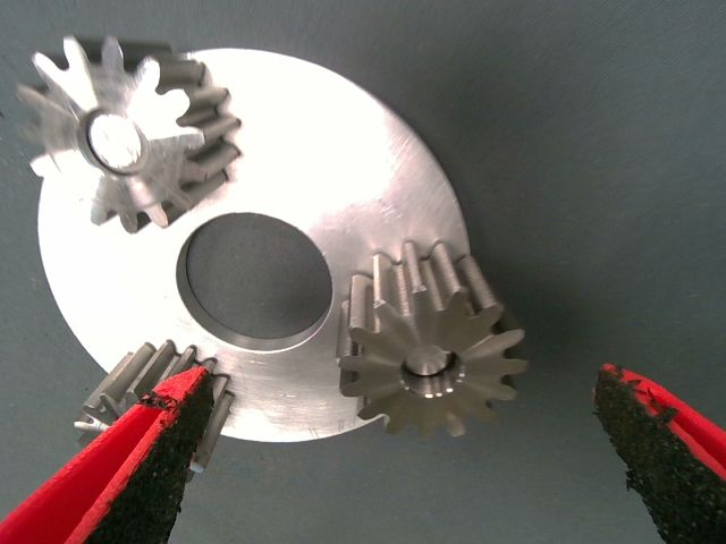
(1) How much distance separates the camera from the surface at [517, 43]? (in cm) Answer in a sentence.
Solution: The surface at [517, 43] has a depth from the camera of 11.9 centimetres.
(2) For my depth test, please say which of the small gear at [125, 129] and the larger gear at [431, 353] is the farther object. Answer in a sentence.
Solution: In this photo, of the small gear at [125, 129] and the larger gear at [431, 353], the more distant one is the larger gear.
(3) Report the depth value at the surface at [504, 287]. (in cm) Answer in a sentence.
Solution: The distance from the camera to the surface at [504, 287] is 14.6 centimetres.
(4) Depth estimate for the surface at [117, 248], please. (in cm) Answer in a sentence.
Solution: From the viewpoint of this photo, the surface at [117, 248] is 13.7 centimetres away.
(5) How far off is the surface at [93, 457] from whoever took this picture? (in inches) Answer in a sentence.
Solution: Measured from the camera, the surface at [93, 457] is 2.7 inches away.
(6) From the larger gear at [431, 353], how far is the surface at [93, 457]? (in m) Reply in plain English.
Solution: Straight-line distance, the larger gear at [431, 353] to the surface at [93, 457]: 0.078 metres.
